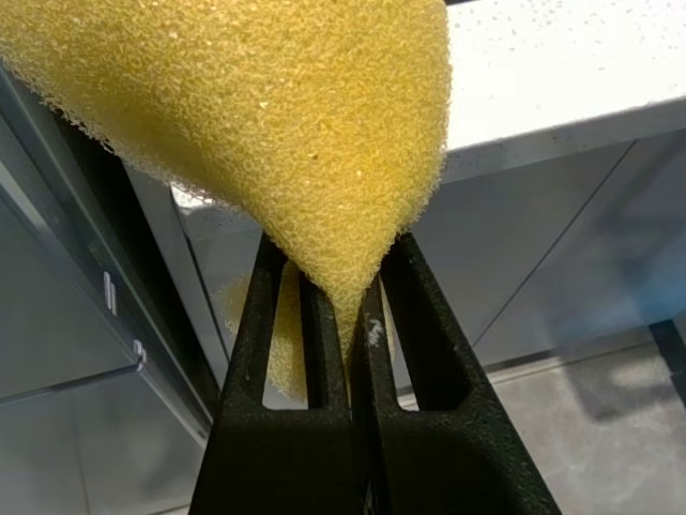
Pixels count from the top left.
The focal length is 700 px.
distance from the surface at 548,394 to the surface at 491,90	37.8 inches
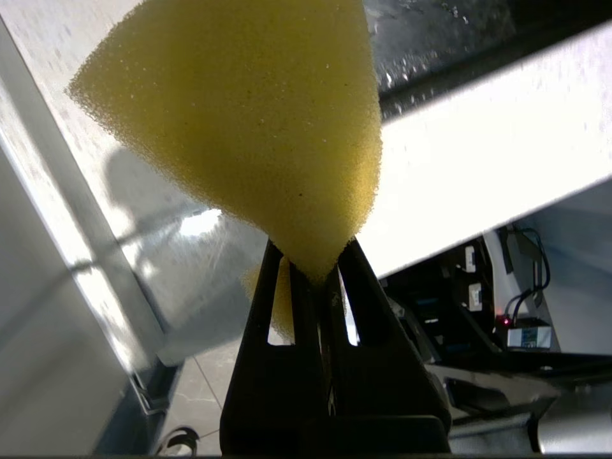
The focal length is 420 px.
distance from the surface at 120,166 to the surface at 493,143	10.5 inches
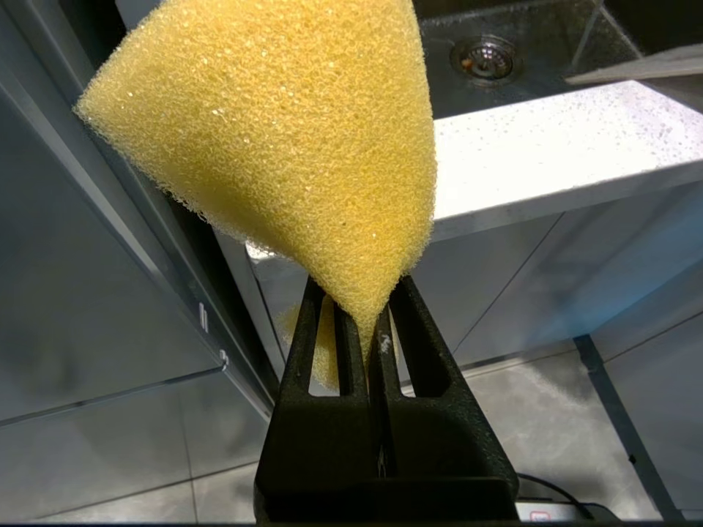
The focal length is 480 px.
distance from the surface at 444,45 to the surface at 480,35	2.5 inches
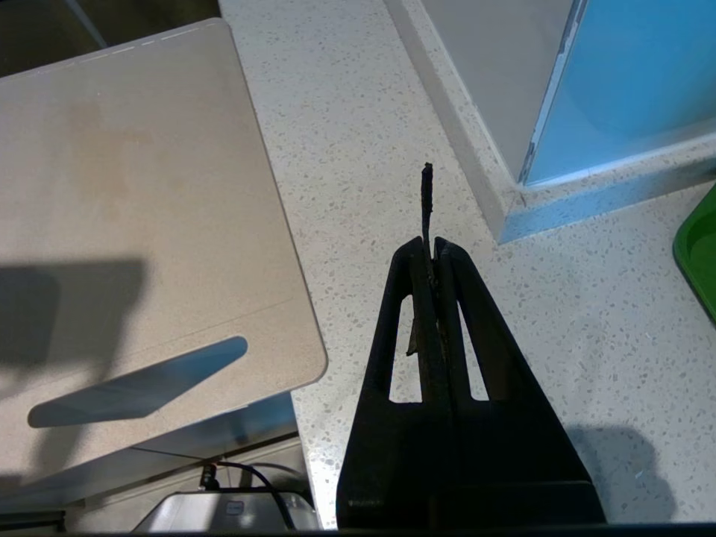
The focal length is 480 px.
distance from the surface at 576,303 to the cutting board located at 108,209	15.0 inches
